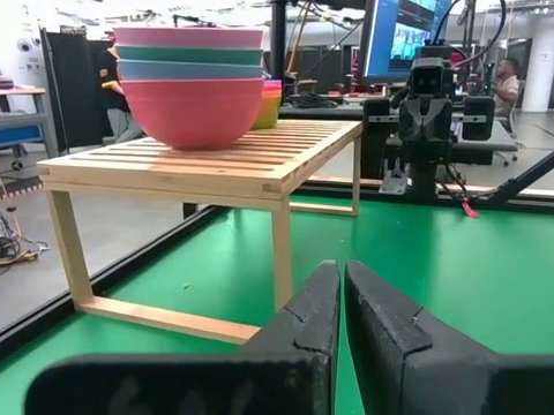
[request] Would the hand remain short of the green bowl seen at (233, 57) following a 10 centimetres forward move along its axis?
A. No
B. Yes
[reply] B
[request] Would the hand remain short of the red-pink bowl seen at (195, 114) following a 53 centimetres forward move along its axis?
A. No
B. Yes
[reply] A
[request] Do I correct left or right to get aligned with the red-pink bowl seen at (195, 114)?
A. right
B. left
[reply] B
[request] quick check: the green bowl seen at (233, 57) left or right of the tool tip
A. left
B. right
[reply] A
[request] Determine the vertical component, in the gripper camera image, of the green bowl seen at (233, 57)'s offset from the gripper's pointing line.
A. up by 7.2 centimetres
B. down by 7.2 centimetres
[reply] A
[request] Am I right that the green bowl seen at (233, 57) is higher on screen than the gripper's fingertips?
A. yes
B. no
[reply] A
